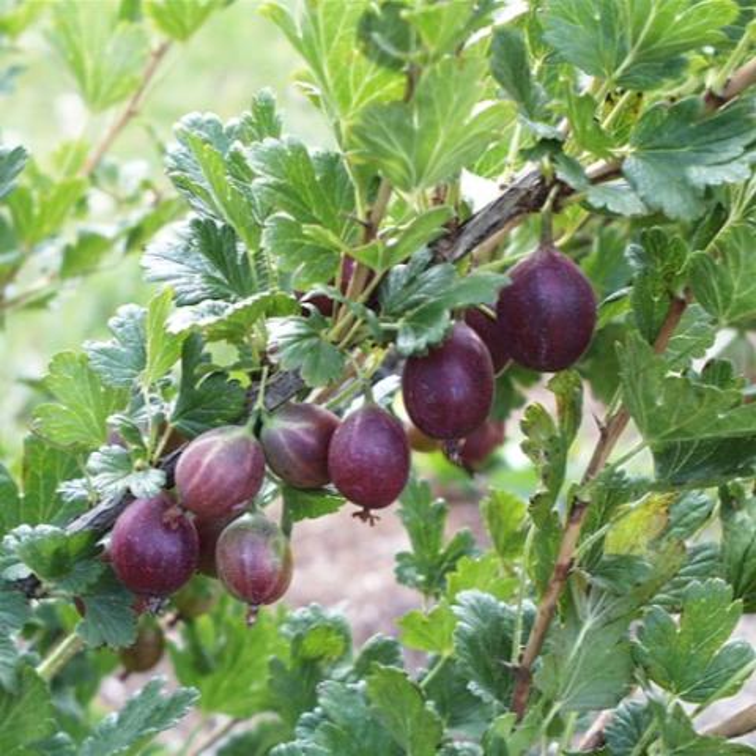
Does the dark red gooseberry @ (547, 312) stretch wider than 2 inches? no
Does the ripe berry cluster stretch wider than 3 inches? no
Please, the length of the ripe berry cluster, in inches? 4.2 inches
